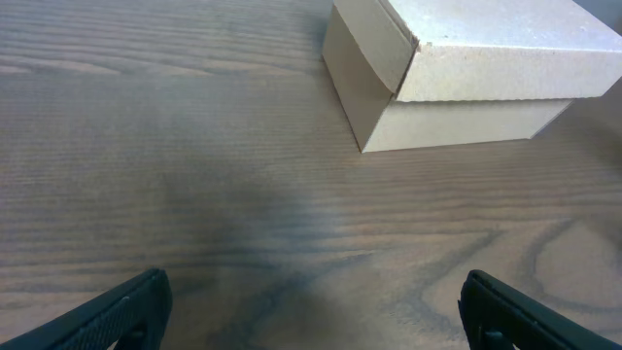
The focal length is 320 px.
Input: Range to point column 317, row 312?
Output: 18.9 centimetres
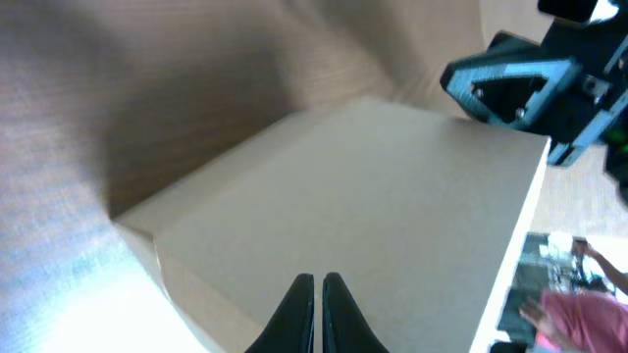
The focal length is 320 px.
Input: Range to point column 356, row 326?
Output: 6.2 centimetres
